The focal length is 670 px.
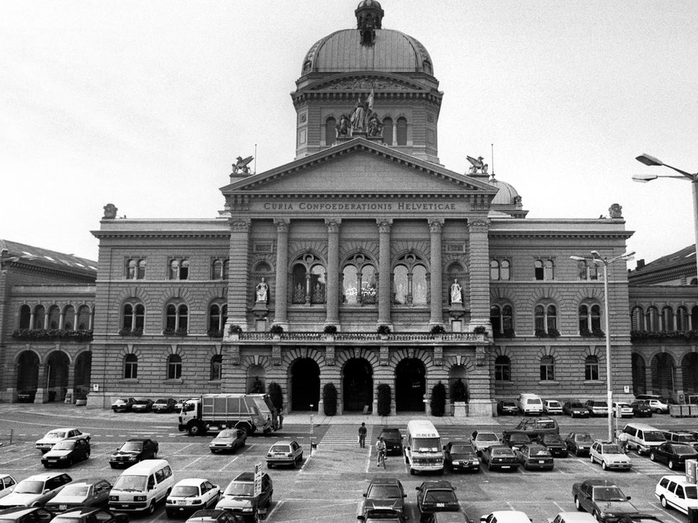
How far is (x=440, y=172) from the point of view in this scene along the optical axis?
6141 cm

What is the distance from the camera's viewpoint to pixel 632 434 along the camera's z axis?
1651 inches

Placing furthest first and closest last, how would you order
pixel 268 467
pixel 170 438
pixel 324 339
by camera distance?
pixel 324 339 → pixel 170 438 → pixel 268 467

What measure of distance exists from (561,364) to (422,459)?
117 ft

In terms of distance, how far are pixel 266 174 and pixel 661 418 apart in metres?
40.9

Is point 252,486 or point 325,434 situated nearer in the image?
point 252,486

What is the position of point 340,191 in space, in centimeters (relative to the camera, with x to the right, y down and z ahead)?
(-81, -649, 6208)

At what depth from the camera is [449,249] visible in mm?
62402

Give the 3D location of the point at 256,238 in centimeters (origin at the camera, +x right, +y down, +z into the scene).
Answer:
(-869, -214, 6348)

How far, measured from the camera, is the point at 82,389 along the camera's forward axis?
7411cm

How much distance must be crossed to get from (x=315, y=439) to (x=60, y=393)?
4057cm

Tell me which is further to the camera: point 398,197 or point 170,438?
point 398,197

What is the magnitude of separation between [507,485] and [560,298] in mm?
38168

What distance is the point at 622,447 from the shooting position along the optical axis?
4085 cm

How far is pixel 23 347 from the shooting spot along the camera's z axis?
73588 mm

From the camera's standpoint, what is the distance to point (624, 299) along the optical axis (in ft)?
218

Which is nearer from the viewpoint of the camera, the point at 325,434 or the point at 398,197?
the point at 325,434

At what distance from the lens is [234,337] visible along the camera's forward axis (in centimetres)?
6025

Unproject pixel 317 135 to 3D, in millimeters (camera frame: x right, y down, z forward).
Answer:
(-3442, -13895, 74375)

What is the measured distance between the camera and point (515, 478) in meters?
33.6

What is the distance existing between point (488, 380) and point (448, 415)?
15.9 feet

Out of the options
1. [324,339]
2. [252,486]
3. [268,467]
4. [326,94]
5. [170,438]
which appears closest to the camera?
[252,486]

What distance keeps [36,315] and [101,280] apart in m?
11.4
